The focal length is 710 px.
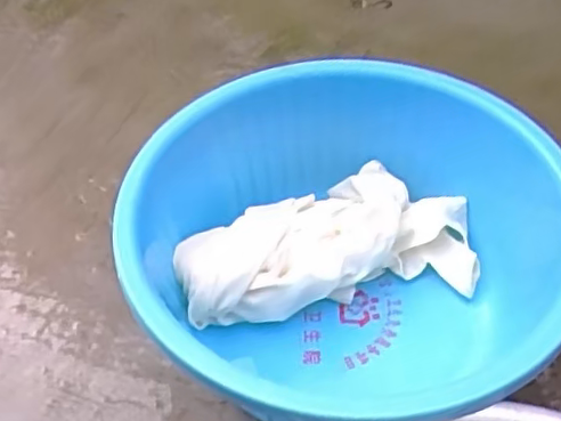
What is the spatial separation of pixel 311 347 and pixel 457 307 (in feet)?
0.456

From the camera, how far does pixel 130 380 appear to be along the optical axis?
0.613m

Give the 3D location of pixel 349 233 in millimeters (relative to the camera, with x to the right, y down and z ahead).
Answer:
(62, 21, 639)

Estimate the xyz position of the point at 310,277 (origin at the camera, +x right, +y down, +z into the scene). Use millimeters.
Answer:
(26, 58, 609)

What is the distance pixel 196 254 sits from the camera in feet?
2.026

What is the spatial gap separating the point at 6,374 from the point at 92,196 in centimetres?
20.4

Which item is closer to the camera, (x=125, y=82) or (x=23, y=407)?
(x=23, y=407)

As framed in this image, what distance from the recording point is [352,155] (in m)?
0.695

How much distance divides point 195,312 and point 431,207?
24.2 cm

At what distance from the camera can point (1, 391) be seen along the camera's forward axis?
0.612 metres

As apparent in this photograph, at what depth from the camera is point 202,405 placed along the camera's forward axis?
595mm

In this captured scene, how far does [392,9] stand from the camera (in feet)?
3.286

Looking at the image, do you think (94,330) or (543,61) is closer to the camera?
(94,330)

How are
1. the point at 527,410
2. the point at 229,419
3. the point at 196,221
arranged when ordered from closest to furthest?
the point at 527,410
the point at 229,419
the point at 196,221

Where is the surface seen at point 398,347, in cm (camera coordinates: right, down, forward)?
(10.3, 11.9, 61.7)

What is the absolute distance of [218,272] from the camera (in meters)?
0.600

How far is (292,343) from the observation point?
0.622 meters

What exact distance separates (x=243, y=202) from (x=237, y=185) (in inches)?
0.72

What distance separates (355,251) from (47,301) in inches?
11.71

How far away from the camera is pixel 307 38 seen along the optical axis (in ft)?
3.328

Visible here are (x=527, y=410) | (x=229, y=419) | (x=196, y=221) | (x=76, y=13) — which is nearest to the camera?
(x=527, y=410)

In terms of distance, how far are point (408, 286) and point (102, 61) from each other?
0.563m

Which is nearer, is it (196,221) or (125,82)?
(196,221)
